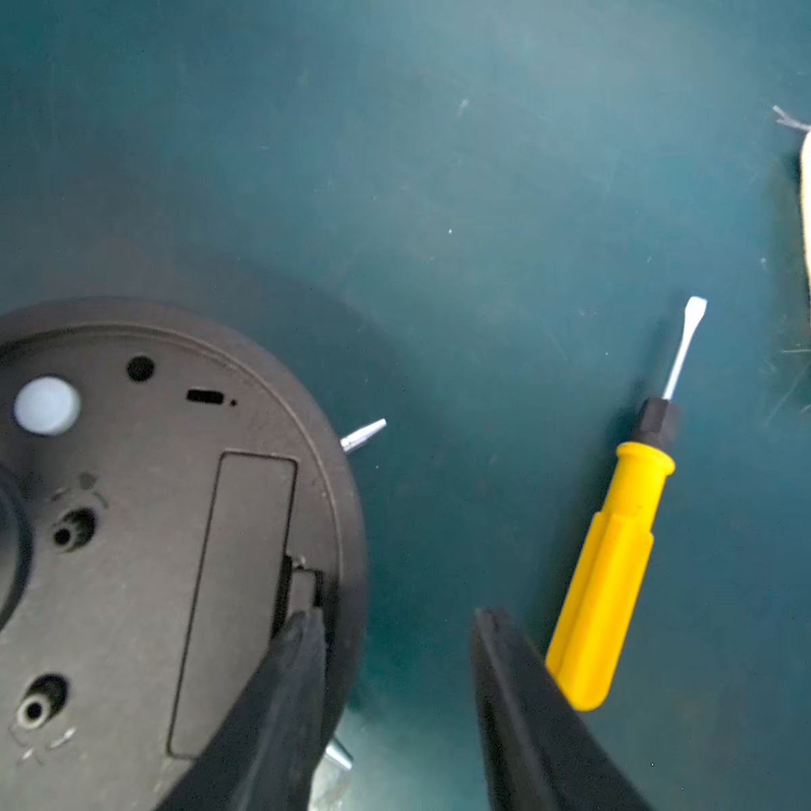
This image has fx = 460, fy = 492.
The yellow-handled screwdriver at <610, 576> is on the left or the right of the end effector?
right
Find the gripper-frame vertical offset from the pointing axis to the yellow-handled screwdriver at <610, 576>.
33 millimetres down
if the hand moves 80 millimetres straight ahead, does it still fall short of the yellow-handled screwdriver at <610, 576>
no
